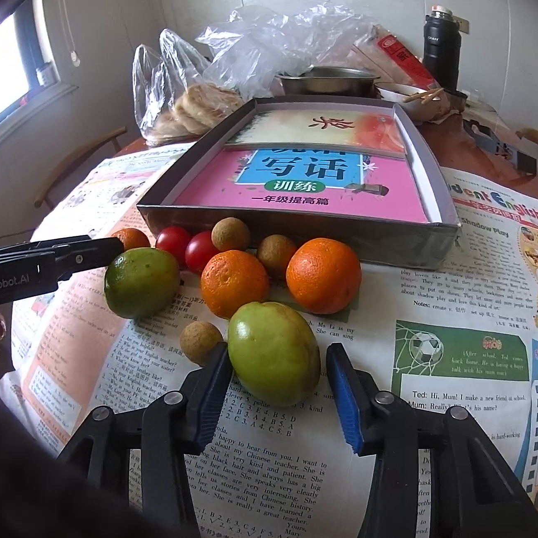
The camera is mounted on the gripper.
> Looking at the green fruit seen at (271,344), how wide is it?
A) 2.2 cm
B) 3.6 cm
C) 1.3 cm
B) 3.6 cm
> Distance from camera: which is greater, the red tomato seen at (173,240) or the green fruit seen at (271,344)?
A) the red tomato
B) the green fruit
A) the red tomato
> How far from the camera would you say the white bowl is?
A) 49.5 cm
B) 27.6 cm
B) 27.6 cm
